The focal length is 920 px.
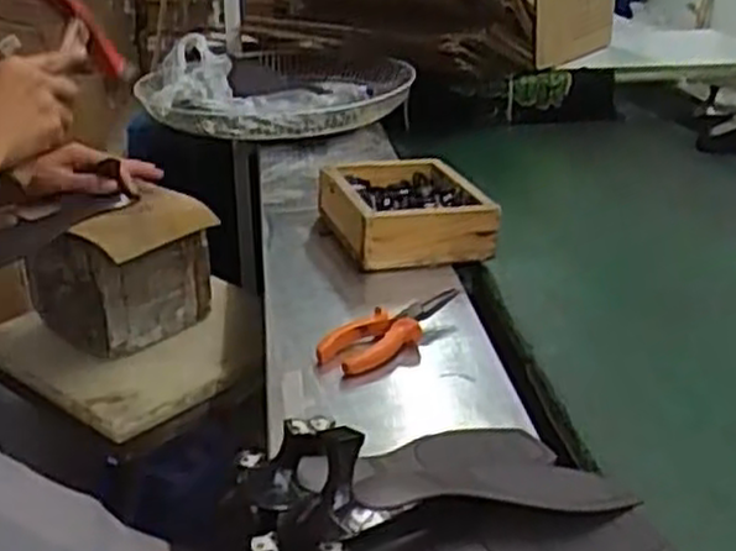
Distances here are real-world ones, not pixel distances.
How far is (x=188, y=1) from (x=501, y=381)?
4.412 feet

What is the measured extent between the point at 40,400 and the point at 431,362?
47.1 centimetres

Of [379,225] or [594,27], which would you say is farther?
[594,27]

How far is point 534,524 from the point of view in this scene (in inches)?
21.14

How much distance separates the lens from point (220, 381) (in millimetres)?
973

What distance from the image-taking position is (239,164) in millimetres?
1744

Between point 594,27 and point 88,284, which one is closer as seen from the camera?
point 88,284

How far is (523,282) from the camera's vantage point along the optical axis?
95.2 cm

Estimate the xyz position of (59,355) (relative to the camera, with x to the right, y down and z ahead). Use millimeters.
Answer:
(-341, 88, 1024)

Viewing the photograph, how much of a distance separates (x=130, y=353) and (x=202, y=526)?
1.835 feet

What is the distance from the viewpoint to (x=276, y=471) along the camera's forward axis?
530mm

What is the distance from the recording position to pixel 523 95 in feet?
5.411

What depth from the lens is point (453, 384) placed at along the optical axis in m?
0.742

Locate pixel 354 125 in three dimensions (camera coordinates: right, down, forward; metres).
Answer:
(-0.019, -0.213, 1.309)

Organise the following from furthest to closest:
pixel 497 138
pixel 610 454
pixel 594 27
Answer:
pixel 594 27
pixel 497 138
pixel 610 454

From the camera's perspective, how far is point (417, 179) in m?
1.049

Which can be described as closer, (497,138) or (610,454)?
(610,454)

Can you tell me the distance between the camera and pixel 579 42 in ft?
5.528

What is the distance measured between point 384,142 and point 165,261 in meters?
0.469

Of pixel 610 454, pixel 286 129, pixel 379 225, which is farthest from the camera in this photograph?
pixel 286 129

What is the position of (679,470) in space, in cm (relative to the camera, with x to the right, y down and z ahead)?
(21.8, 13.6, 64.4)

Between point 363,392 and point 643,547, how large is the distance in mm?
259

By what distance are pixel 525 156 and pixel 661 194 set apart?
22.4cm
